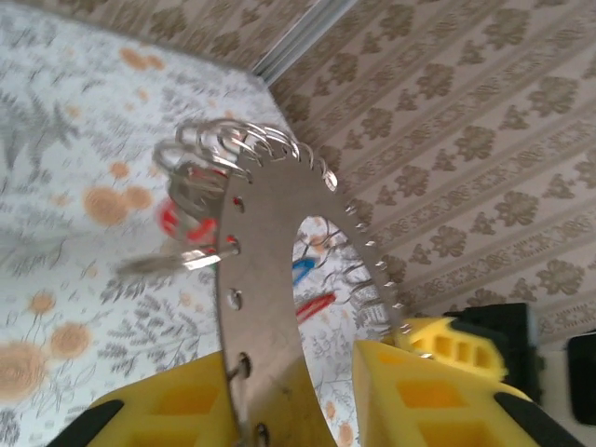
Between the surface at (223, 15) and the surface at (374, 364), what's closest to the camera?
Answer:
The surface at (374, 364)
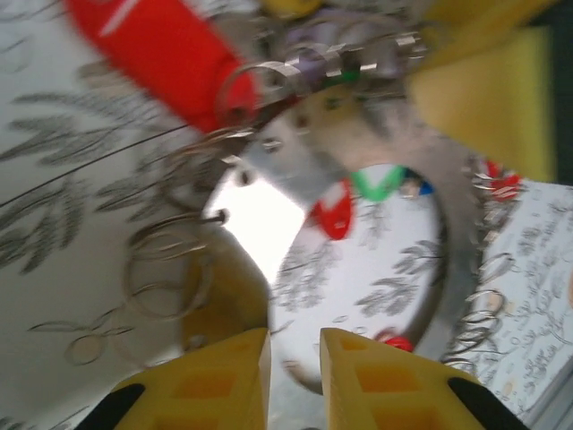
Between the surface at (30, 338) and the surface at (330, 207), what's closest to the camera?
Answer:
The surface at (30, 338)
